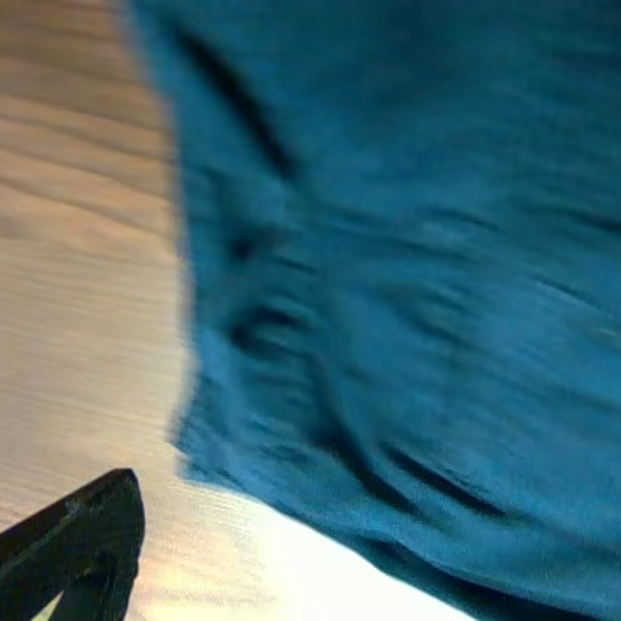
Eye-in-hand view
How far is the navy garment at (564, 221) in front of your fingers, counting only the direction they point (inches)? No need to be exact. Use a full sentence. Along the gripper's pointing direction, the navy garment at (564, 221) lies ahead of the fingertips by 4in.
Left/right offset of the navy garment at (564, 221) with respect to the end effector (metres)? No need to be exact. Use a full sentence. Seen from the wrist camera, the navy garment at (564, 221) is offset from the fingertips by 0.05m to the right.
